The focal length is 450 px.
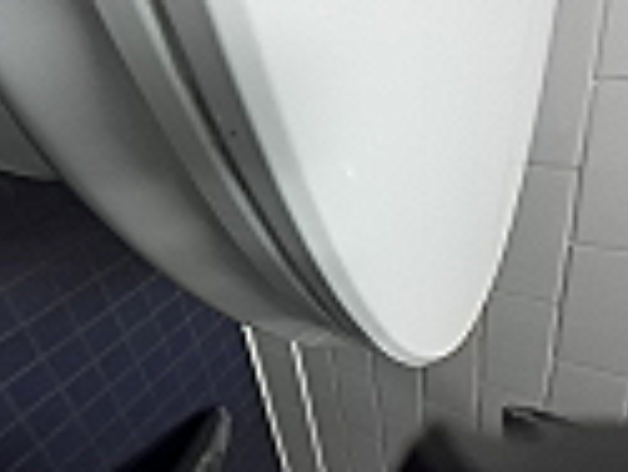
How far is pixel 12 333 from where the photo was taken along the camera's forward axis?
1.654ft

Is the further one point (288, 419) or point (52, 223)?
point (288, 419)

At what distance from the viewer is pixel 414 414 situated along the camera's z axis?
712mm

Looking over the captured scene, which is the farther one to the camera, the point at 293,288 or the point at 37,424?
the point at 37,424

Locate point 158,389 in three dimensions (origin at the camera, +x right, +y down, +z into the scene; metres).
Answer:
(-0.251, 0.247, 0.700)

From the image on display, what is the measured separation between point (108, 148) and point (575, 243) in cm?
43.7

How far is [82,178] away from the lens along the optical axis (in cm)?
14.7

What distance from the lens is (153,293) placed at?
2.199ft

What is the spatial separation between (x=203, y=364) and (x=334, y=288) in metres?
0.69

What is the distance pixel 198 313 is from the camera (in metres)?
0.75

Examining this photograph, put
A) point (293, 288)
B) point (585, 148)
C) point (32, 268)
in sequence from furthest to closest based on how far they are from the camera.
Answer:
1. point (32, 268)
2. point (585, 148)
3. point (293, 288)

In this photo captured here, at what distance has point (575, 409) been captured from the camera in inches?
21.37

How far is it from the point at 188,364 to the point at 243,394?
18.9 cm

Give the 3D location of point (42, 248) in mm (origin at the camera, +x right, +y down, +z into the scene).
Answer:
(-330, 15, 524)

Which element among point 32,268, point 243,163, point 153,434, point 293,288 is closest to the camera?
point 243,163

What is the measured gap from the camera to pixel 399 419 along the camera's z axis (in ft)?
2.43

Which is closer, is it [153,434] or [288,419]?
[153,434]

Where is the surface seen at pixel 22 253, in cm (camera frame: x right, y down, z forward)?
(-34.3, 2.1, 50.6)

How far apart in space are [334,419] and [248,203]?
31.91 inches

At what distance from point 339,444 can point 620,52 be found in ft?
2.61

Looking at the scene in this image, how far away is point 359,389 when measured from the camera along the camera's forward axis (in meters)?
0.76

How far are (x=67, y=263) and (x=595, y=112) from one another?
1.916 feet

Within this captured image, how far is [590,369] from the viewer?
19.88 inches
